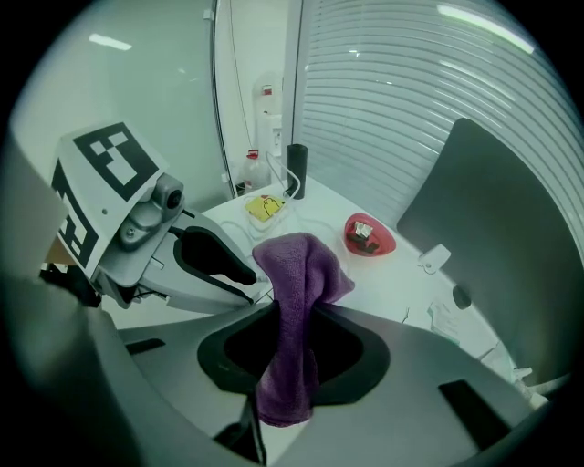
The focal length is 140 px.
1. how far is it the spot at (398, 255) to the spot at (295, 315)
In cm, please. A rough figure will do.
25
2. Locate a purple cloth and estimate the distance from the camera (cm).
(297, 265), 10 cm
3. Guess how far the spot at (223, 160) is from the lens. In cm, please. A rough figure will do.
107
